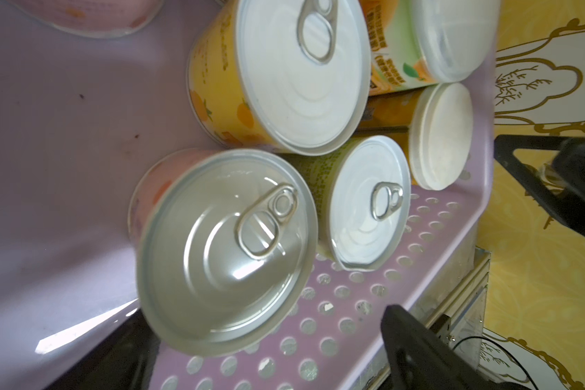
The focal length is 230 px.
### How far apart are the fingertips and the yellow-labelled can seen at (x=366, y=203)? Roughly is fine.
3in

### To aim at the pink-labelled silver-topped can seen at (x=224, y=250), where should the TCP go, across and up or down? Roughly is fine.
1in left and 1in up

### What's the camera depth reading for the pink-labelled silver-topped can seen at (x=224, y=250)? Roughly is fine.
3in

